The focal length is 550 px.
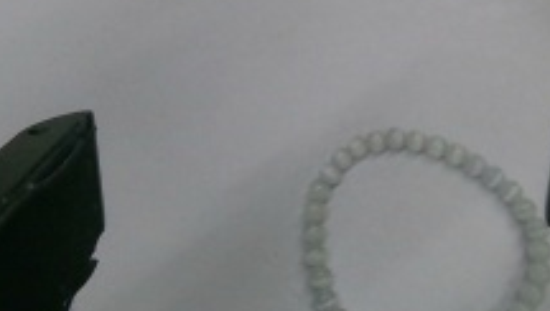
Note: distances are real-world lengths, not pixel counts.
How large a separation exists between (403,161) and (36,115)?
107 mm

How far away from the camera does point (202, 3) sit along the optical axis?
0.575ft

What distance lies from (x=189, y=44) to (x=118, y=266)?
69 mm

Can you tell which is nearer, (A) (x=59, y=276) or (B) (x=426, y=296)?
(A) (x=59, y=276)

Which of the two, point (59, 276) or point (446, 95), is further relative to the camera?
point (446, 95)

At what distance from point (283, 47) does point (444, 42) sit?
0.050 metres

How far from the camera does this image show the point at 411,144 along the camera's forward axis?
0.515ft

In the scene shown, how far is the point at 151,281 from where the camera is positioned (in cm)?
14.5

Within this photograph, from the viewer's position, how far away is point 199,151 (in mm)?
157

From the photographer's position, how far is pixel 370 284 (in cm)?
14.5

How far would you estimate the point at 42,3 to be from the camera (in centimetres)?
17.6

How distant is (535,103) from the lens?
0.533 ft

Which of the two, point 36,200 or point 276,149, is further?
point 276,149

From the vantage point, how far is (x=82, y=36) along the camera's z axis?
0.171 m

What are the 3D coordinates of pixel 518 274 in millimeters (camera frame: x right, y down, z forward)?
(62, 30, 145)

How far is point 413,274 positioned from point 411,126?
41 mm

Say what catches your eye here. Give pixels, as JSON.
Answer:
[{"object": "white bead bracelet", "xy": [426, 253]}]

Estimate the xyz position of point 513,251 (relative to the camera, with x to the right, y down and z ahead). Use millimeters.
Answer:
(62, 25, 147)
